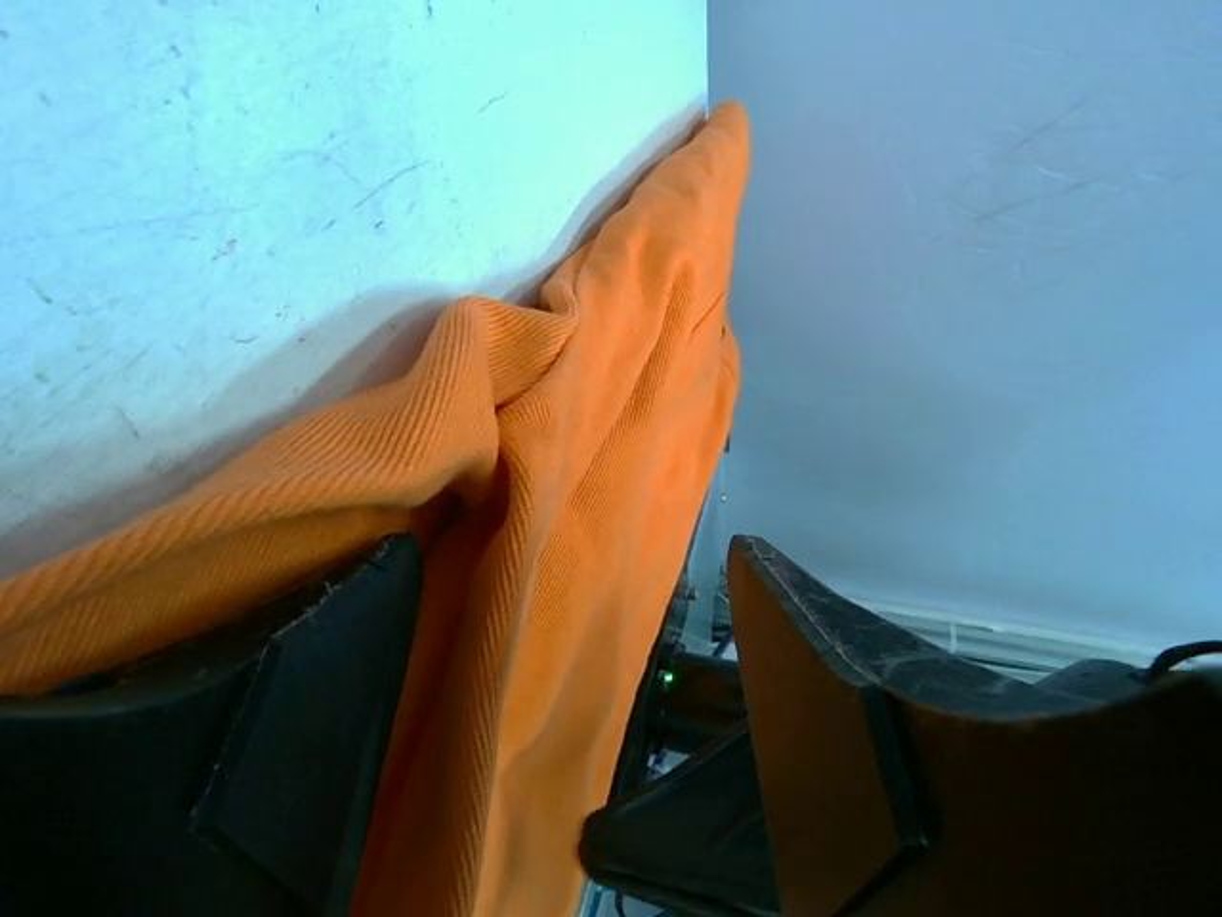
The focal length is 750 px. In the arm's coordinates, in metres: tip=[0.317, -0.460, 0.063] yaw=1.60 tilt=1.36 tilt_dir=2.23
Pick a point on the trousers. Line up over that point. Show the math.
Trousers: at (631, 308)
Going straight down, the gripper lands at: (492, 536)
Gap right in the image ~ 0.104 m
Gap up in the image ~ 0.039 m
Image right, in the arm's axes = (cos(yaw), sin(yaw)) = (cos(1.60), sin(1.60)) = (-0.029, 1.000)
Image up, in the arm's axes = (-sin(yaw), cos(yaw)) = (-1.000, -0.029)
Move = gap right * image right + gap up * image up = 0.104 * (-0.029, 1.000) + 0.039 * (-1.000, -0.029) = (-0.042, 0.103) m
Goal = tip + move = (0.317, -0.460) + (-0.042, 0.103) = (0.275, -0.357) m
Distance to move = sqrt((-0.042)**2 + 0.103**2) = 0.111 m
Lined up before the move (within 0.02 m)? 0.111 >= 0.02, so no
